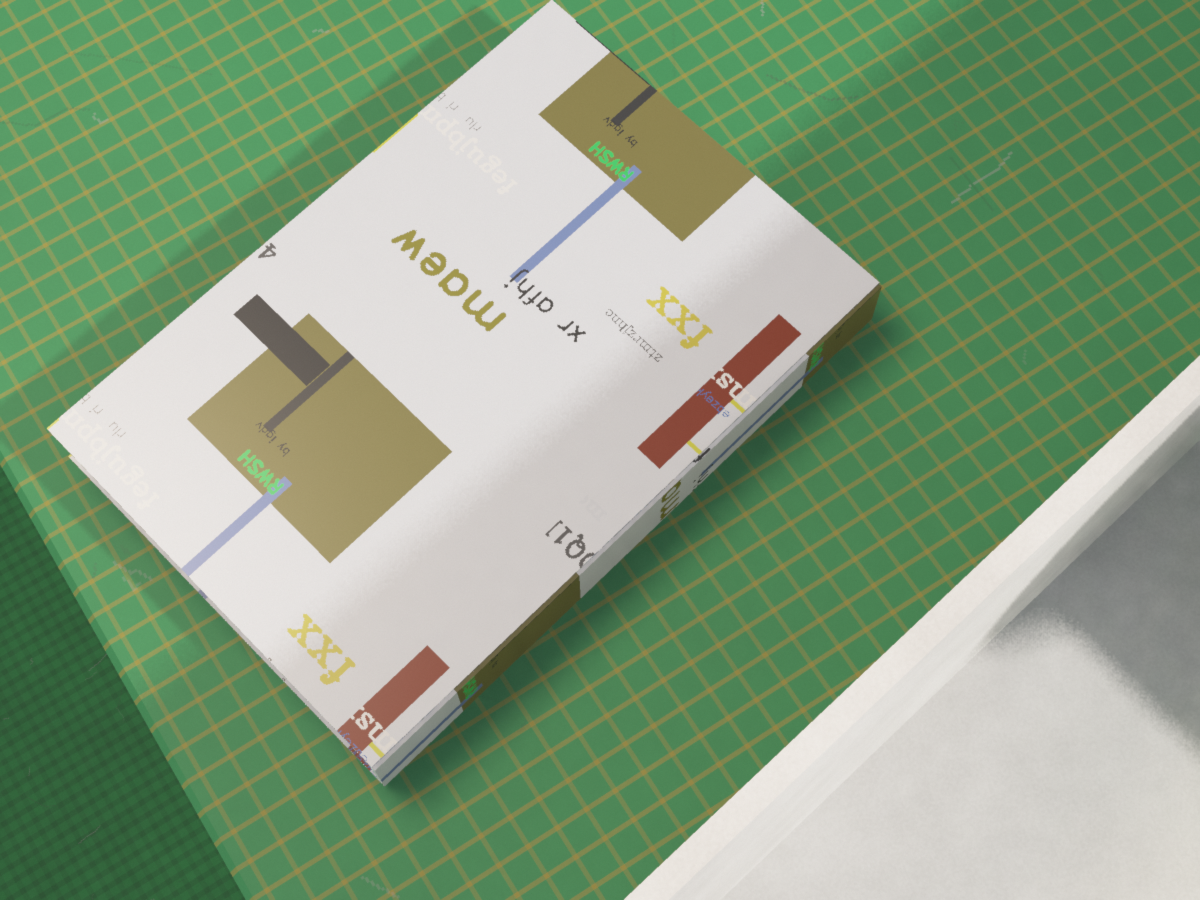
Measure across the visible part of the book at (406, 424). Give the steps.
Actual size ≈ 17.9 cm
Endpoints: (215, 608), (708, 135)
Size in the image = √((708 − 215)² + (608 − 135)²) = 683 px
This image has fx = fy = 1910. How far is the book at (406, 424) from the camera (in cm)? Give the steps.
Distance = focal length × actual size ÷ size in the image = 1910 × 17.9 ÷ 683 = 50.1 cm
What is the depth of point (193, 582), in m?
0.49
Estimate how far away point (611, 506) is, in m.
0.47
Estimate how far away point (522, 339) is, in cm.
49.0
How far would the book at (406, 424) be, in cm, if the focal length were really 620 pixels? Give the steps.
Distance = focal length × actual size ÷ size in the image = 620 × 17.9 ÷ 683 = 16.2 cm
